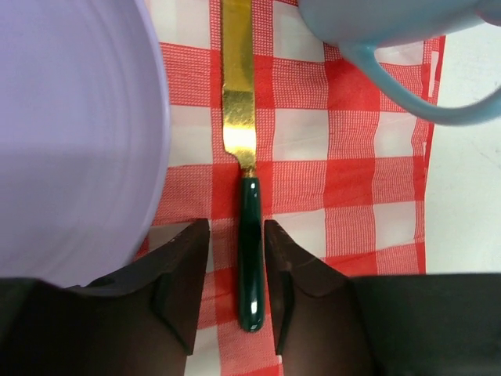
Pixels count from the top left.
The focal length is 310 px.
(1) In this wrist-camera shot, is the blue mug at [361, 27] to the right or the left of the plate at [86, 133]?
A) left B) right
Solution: B
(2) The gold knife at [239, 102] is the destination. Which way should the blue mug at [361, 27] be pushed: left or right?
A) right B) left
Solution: B
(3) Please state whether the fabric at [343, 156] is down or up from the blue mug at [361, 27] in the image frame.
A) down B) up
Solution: A
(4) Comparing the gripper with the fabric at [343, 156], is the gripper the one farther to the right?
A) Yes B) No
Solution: B
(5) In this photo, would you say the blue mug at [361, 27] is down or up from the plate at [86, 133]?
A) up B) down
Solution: A
